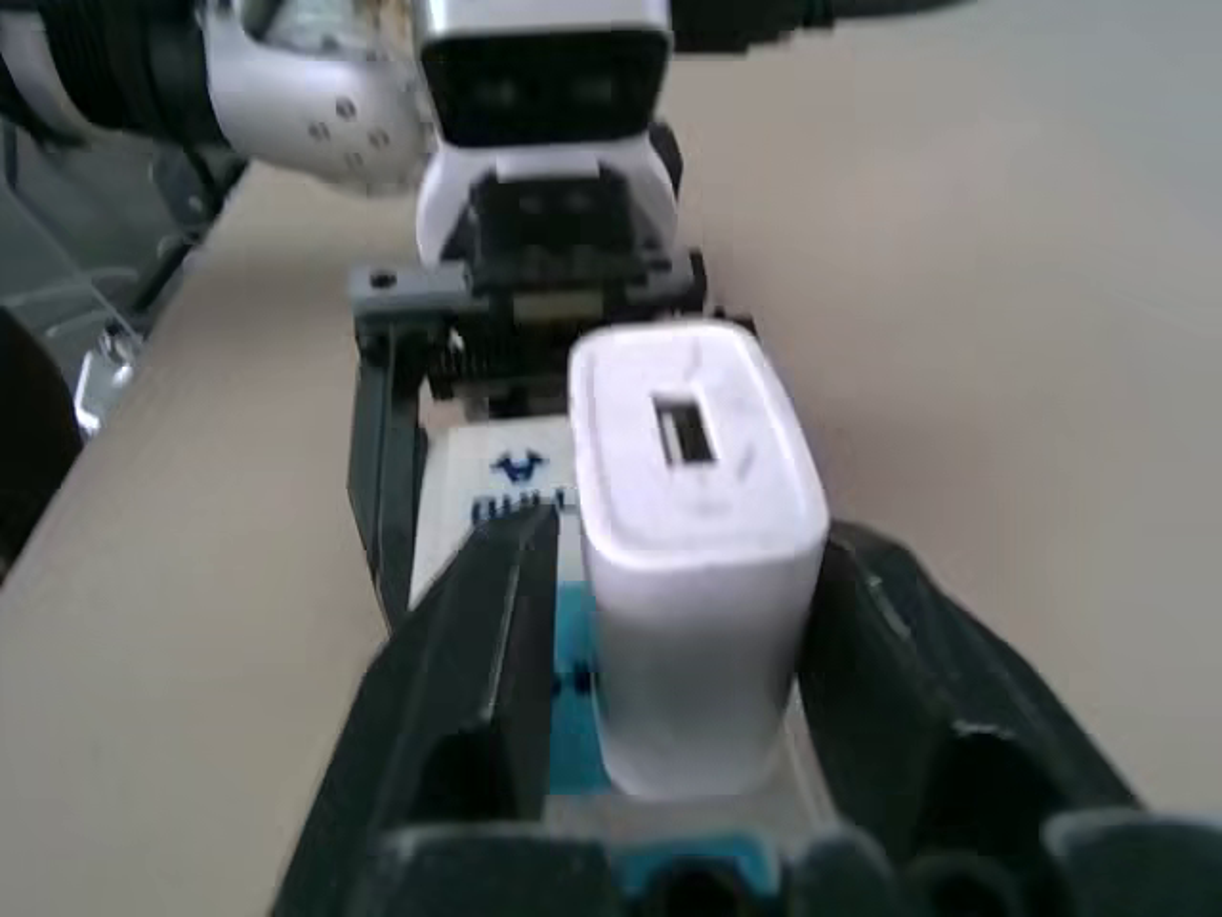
1. Report the longest visible dimension of the white charger. Roughly is fine.
59 mm
2. How wide is the white charger from the gripper's point of view? Roughly is fine.
24 mm
